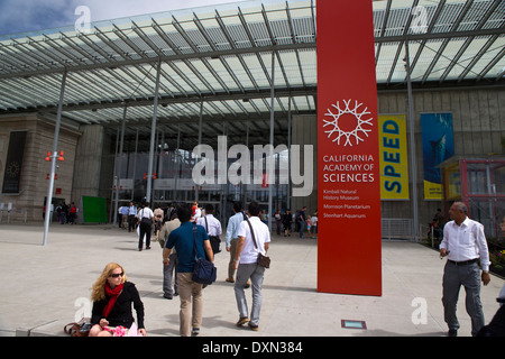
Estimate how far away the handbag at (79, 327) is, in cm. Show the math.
Edge pixels: (63, 332), (91, 325)
Actual span ≈ 27.4 cm
Span in pixels = √((91 − 63)² + (332 − 325)²) = 29 px
Focal length ≈ 300 px
Depth = focal length × actual span / span in pixels = 300 × 27.4 / 29 = 283.4 cm
